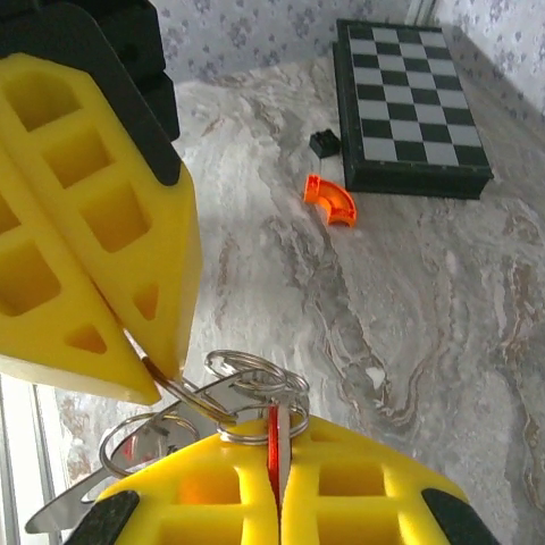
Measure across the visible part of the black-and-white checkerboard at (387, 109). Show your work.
Physical size ≈ 18.4 cm
Opposite edges: (341, 114), (466, 103)
Size in pixels = √((466 - 341)² + (114 - 103)²) = 125 px
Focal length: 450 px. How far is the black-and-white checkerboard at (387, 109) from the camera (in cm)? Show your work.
Distance = focal length · physical size / size in pixels = 450 · 18.4 / 125 = 66.2 cm
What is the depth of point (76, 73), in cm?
7.9
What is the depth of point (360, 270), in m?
0.507
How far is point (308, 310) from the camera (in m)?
0.474
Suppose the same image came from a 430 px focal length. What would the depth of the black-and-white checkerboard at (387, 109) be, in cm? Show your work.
Distance = focal length · physical size / size in pixels = 430 · 18.4 / 125 = 63.3 cm
